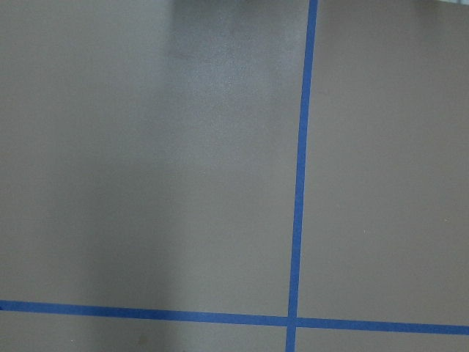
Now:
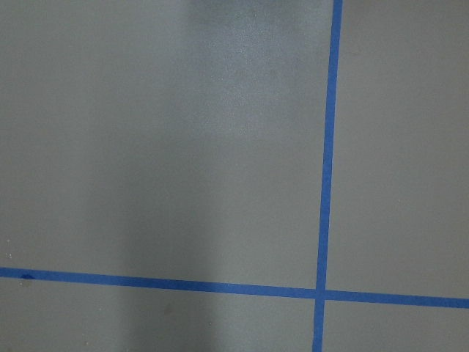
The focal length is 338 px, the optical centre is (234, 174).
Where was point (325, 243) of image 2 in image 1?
[296, 272]
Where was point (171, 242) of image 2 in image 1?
[147, 271]
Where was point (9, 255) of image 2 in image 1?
out of view
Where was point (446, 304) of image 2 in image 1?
[408, 329]
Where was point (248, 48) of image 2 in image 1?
[225, 84]
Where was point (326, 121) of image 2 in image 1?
[298, 155]
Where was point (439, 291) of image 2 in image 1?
[401, 317]
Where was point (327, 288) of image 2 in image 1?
[298, 316]
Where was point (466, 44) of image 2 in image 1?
[423, 88]
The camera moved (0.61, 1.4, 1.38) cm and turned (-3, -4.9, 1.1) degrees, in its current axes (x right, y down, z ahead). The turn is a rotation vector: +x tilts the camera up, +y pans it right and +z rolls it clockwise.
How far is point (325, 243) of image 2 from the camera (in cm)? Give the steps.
Same point in image 1: (296, 272)
Lens distortion: small
With the camera's turn undone = (296, 272) rotated by (3, 4.9, -1.1) degrees = (327, 253)
Shift in y = 253 − 243 = 10 px
Pixels from centre = 253 − 174 = 79 px
Depth = (focal length × move down − pixels from centre × move ahead) / shift = (338 × 1.4 − 79 × 1.38) / 10 = (473.2 − 109.02) / 10 = 364.18 / 10 = 36.4 cm
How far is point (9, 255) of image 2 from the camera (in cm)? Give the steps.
Same point in image 1: out of view, so can't triangulate
Depth ≈ 35.2 cm
